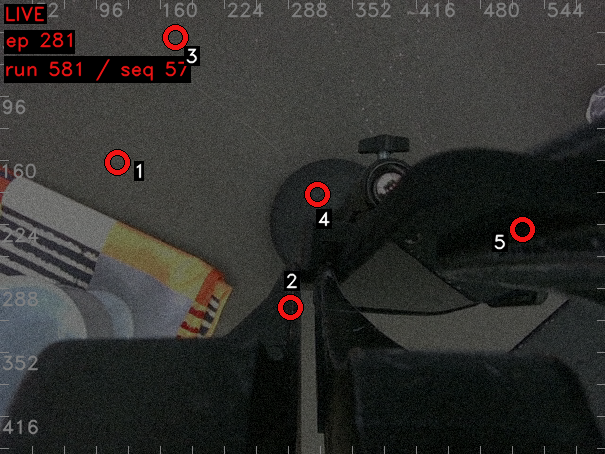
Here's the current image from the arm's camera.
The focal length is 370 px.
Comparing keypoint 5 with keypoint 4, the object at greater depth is keypoint 4.
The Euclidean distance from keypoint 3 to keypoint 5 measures 373 mm.
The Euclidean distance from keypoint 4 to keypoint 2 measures 231 mm.
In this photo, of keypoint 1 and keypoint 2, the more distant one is keypoint 1.
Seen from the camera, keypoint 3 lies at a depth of 353 mm.
